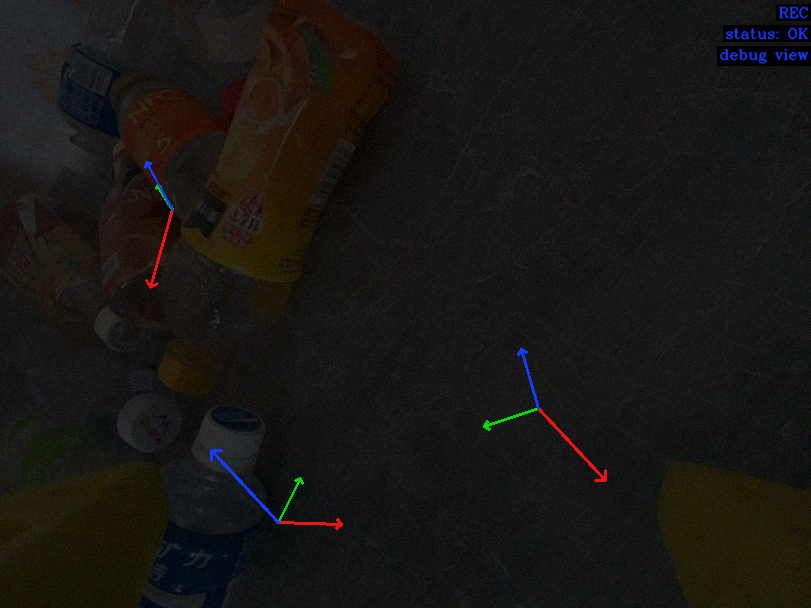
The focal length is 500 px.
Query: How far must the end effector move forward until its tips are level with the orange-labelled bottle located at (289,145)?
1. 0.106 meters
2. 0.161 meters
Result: 2
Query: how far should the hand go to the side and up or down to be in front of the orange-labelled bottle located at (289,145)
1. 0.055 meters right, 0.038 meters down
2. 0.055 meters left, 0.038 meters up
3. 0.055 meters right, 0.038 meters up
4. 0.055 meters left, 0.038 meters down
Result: 2
